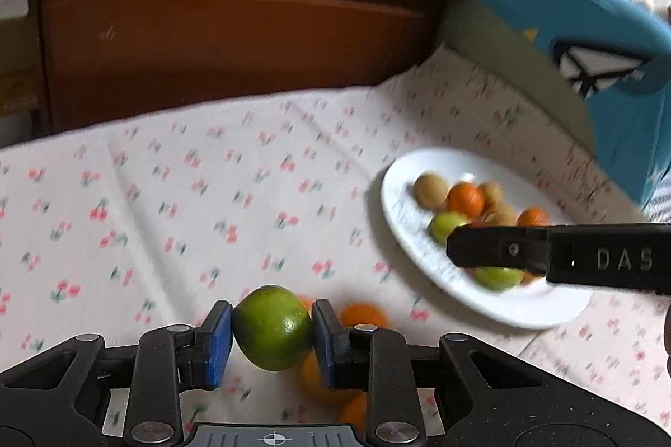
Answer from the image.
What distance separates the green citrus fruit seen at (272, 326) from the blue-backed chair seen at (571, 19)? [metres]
0.397 m

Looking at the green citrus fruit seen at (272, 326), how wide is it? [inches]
1.1 in

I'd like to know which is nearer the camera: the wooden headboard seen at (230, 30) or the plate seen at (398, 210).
the plate

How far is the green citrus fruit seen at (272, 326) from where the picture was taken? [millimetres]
135 mm

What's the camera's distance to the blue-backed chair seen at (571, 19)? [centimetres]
29.9 cm

